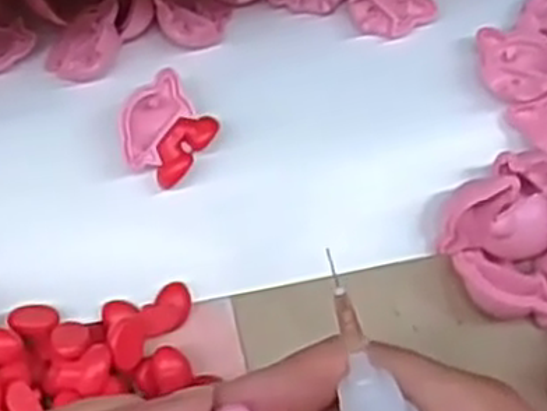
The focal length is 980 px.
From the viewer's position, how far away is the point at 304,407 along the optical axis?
0.925ft

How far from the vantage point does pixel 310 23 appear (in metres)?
0.391

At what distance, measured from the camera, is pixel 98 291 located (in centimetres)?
35.3

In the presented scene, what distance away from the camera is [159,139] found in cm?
35.4

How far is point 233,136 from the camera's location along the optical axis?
0.374 meters

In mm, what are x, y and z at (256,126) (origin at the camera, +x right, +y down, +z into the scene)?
(-7, -30, 375)

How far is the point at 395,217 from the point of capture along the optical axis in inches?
14.97

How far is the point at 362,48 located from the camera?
39.0cm

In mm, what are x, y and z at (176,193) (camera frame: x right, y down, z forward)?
(-36, -4, 365)

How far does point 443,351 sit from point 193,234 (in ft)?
0.326

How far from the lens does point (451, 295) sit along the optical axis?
37.0cm

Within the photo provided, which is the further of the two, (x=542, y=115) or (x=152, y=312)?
(x=542, y=115)

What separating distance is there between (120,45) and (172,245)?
3.21 inches

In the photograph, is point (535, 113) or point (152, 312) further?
point (535, 113)

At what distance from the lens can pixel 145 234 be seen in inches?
14.21

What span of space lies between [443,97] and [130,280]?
14.2 cm

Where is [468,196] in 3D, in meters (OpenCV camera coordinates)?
(0.069, -0.004, 0.362)

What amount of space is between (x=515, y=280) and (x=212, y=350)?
0.363ft

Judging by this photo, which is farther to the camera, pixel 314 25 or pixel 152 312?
pixel 314 25

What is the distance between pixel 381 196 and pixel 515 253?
0.053m

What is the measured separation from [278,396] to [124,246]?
10.3cm
